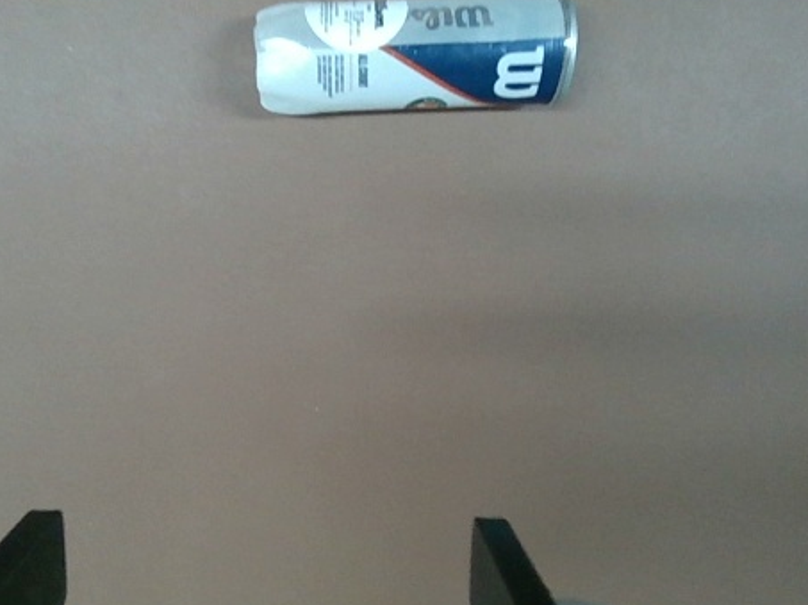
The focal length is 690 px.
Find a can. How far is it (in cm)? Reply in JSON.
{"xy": [432, 50], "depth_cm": 45.4}
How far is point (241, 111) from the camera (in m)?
0.538
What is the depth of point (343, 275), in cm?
56.7
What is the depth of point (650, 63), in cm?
52.6
